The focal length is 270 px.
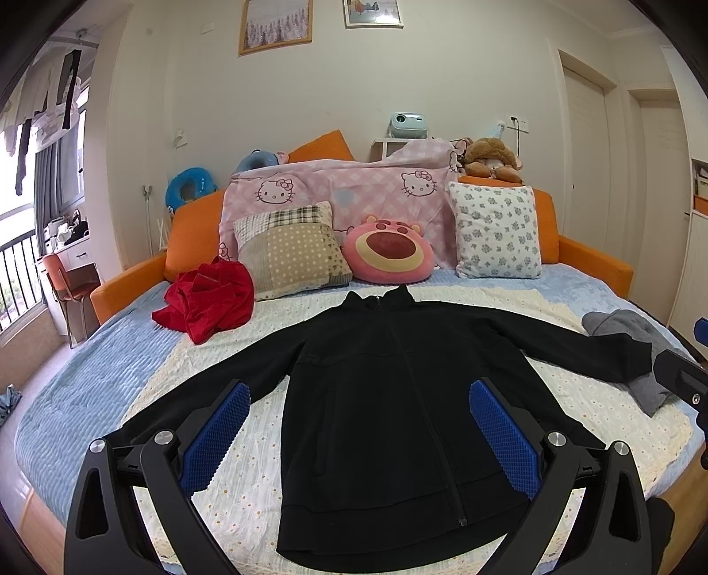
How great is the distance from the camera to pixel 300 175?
3.537 feet

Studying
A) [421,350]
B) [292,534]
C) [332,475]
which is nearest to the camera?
[292,534]

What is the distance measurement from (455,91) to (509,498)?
5.636 ft

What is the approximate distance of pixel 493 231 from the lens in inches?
37.11

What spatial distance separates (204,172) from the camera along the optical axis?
122.6cm

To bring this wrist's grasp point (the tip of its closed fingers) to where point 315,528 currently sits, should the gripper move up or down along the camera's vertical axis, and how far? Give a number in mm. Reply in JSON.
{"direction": "down", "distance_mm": 211}

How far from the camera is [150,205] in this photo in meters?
1.235

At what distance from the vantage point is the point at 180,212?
44.34 inches

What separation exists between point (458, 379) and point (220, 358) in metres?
0.517

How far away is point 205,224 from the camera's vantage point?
3.466 ft

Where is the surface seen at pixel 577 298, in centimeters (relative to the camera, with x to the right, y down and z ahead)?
(79.0, -2.4, 75.6)

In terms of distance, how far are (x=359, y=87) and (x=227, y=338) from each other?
137.2cm

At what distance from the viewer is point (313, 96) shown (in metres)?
1.131

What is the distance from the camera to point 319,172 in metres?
1.063

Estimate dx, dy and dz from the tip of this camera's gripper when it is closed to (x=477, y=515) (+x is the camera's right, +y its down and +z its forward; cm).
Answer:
(13.9, 21.1, 9.6)

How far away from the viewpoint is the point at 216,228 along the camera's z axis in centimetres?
104.4

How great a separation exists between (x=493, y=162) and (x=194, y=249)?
4.950 feet

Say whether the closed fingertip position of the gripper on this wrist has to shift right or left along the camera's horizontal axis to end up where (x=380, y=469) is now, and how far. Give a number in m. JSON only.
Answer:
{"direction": "right", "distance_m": 0.028}

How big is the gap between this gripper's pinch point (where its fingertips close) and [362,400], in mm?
309

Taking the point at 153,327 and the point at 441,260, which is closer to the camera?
the point at 153,327

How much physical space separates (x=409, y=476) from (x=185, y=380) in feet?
1.564

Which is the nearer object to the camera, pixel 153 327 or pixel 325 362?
pixel 325 362

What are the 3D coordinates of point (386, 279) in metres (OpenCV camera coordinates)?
(0.101, -0.091, 0.951)

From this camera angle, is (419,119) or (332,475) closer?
(332,475)

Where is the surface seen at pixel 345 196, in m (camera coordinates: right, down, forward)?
(-0.050, -0.445, 1.056)

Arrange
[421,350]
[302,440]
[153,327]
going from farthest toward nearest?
1. [153,327]
2. [421,350]
3. [302,440]

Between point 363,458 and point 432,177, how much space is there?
1147 mm
